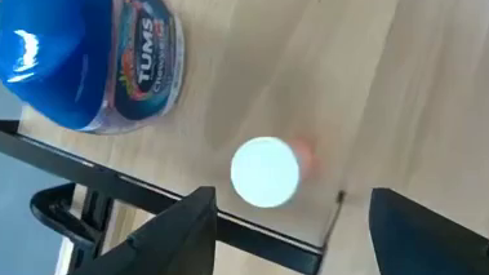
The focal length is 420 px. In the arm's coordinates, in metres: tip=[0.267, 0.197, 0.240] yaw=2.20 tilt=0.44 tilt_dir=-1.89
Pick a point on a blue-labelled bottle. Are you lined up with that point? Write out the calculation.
Blue-labelled bottle: at (87, 60)
Spot straight below the gripper: (339, 175)
Error right in the picture ~ -0.080 m
Error up in the picture ~ 0.047 m
Picture right, in the arm's axes = (cos(yaw), sin(yaw)) = (cos(2.20), sin(2.20)) = (-0.589, 0.808)
Picture up, in the arm's axes = (-sin(yaw), cos(yaw)) = (-0.808, -0.589)
Move = error right * picture right + error up * picture up = -0.080 * (-0.589, 0.808) + 0.047 * (-0.808, -0.589) = (0.009, -0.092) m
Goal = tip + move = (0.267, 0.197) + (0.009, -0.092) = (0.276, 0.105) m
Length of the move = sqrt(0.009**2 + (-0.092)**2) = 0.092 m
Lined up (within 0.02 m)? 0.092 >= 0.02, so no
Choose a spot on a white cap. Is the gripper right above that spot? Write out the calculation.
White cap: at (265, 159)
Spot straight below the gripper: (339, 175)
Error right in the picture ~ -0.022 m
Error up in the picture ~ 0.011 m
Picture right, in the arm's axes = (cos(yaw), sin(yaw)) = (cos(2.20), sin(2.20)) = (-0.589, 0.808)
Picture up, in the arm's axes = (-sin(yaw), cos(yaw)) = (-0.808, -0.589)
Move = error right * picture right + error up * picture up = -0.022 * (-0.589, 0.808) + 0.011 * (-0.808, -0.589) = (0.004, -0.024) m
Goal = tip + move = (0.267, 0.197) + (0.004, -0.024) = (0.271, 0.173) m
Length of the move = sqrt(0.004**2 + (-0.024)**2) = 0.024 m
Lined up (within 0.02 m)? 0.024 >= 0.02, so no
